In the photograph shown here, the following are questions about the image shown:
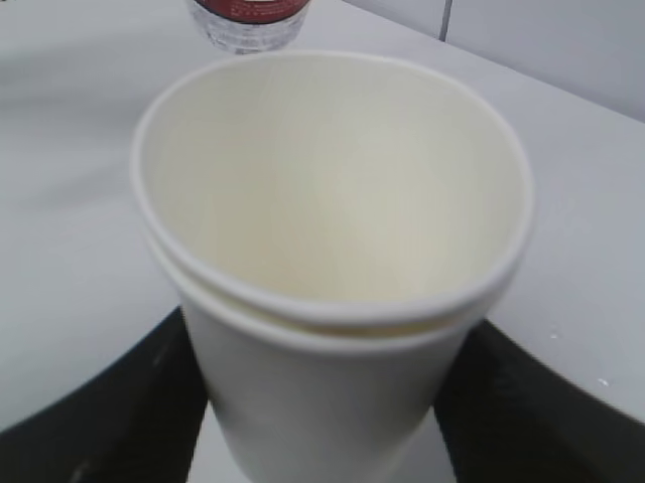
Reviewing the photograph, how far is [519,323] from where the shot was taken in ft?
0.667

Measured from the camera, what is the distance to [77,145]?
0.317 meters

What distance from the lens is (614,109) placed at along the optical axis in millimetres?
380

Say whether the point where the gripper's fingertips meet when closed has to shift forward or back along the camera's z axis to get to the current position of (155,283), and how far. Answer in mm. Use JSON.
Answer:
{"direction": "forward", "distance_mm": 103}

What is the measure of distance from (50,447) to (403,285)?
3.47 inches

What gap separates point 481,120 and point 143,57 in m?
0.393

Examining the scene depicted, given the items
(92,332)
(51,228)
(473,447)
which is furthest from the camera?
(51,228)

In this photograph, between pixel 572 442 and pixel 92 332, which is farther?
pixel 92 332

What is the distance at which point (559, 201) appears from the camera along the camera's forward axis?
0.268 meters

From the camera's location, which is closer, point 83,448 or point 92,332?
point 83,448

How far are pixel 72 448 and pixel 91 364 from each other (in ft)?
0.478

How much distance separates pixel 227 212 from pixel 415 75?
0.177ft

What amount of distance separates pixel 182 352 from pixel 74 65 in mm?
396

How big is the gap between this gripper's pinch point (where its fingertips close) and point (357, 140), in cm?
4.7

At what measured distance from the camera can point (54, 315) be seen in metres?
0.213

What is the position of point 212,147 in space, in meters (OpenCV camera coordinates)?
(-0.025, -0.017, 0.109)

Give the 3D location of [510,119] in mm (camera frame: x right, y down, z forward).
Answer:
(127, -71, 341)

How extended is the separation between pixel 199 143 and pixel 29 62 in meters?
0.397

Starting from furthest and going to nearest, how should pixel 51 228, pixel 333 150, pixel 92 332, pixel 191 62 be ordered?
1. pixel 191 62
2. pixel 51 228
3. pixel 92 332
4. pixel 333 150

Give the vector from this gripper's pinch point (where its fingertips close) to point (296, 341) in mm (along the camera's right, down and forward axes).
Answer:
(-3, -9, -52)

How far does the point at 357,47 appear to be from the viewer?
0.445 meters

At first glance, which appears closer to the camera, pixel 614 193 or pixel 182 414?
pixel 182 414

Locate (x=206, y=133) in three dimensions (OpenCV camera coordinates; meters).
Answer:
(-0.026, -0.019, 0.107)

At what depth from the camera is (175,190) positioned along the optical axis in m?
0.101

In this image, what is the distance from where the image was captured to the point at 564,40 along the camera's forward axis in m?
0.392

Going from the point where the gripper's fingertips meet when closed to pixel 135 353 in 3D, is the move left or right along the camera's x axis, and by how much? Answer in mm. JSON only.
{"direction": "left", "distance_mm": 33}

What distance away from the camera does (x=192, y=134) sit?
10.4cm
